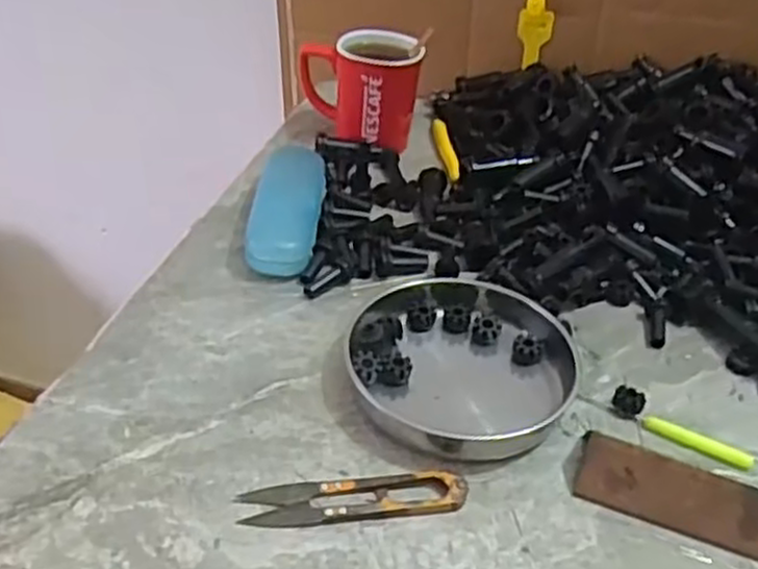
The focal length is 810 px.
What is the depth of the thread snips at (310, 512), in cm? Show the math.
Edge pixels: (236, 521), (466, 498)
Physical size: about 12.0 cm
Size in pixels = sqrt((466 - 236)^2 + (521 - 498)^2) = 231 px
Depth = focal length * physical size / size in pixels = 810 * 12.0 / 231 = 42.1 cm
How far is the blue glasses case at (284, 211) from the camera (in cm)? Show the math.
Edge pixels: (299, 145), (272, 276)
Physical size: about 10.2 cm
Size in pixels = sqrt((299 - 272)^2 + (276 - 145)^2) = 134 px
Depth = focal length * physical size / size in pixels = 810 * 10.2 / 134 = 61.7 cm
